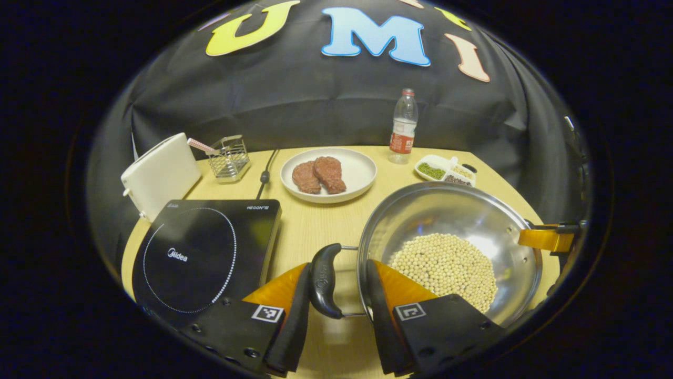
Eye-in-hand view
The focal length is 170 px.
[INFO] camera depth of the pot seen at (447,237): 22 cm
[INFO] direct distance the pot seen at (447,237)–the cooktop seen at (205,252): 35 cm
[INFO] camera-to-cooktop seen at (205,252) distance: 15 cm
